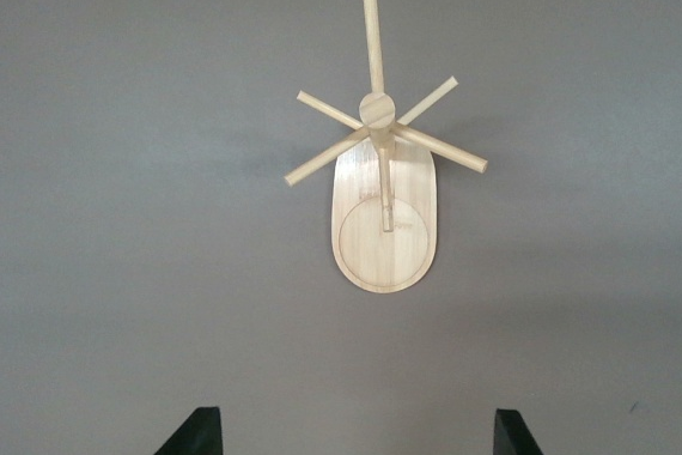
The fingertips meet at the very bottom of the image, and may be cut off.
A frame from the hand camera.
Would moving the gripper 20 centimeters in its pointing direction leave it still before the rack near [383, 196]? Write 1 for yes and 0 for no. 1
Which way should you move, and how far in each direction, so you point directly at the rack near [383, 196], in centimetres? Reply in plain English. Correction is 0.7 centimeters to the right and 9.9 centimeters up.
